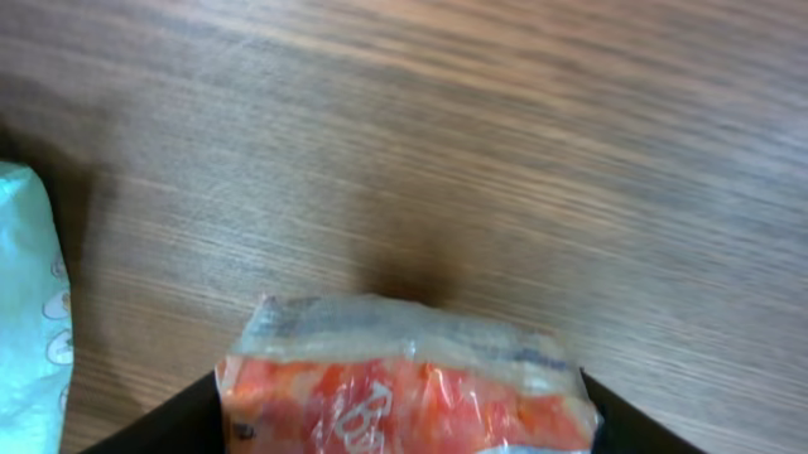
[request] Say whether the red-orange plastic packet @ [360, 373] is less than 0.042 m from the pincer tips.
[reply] yep
